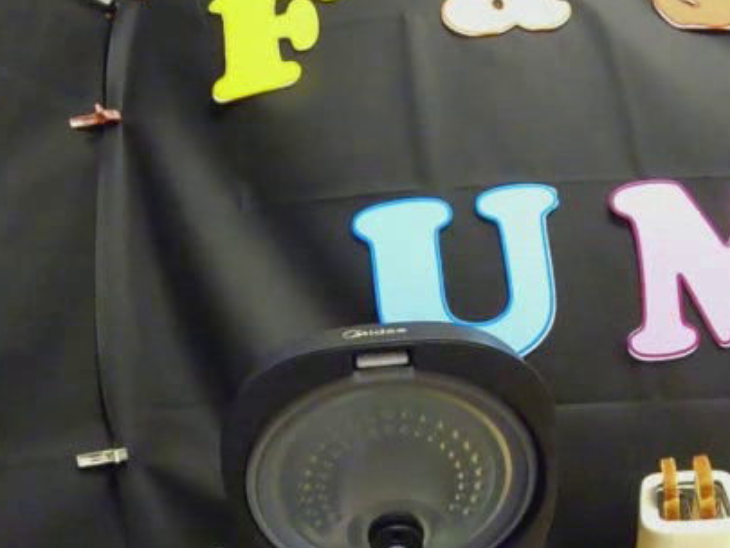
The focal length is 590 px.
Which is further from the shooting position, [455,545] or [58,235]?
[58,235]

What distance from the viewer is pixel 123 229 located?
1028 millimetres

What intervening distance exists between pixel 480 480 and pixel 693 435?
587mm

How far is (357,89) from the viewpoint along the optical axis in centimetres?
100.0

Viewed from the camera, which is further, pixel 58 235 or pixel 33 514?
pixel 58 235

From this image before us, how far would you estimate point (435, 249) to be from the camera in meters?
0.932

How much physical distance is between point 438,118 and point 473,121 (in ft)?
0.193

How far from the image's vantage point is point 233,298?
0.983 m

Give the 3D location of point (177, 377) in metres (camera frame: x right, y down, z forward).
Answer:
(-0.341, 0.210, 0.993)

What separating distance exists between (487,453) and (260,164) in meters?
0.790

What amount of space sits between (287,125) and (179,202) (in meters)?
0.257

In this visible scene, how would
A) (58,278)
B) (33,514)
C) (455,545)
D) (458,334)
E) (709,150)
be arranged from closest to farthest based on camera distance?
(458,334), (455,545), (33,514), (709,150), (58,278)

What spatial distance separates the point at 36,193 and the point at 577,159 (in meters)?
0.925

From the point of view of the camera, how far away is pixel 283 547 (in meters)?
0.391

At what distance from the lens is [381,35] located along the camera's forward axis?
1.003m

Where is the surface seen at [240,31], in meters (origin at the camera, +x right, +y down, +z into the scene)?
(-0.243, -0.575, 1.079)

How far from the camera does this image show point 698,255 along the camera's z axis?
2.650 feet

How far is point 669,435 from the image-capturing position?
0.783 metres

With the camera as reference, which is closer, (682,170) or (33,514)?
(33,514)

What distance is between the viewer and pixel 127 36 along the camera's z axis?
1128 millimetres

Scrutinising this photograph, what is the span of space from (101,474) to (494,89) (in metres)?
1.035

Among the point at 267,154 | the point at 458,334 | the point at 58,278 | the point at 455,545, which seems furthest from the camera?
the point at 267,154

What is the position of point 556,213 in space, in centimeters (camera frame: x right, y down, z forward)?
(30.6, -11.5, 89.0)
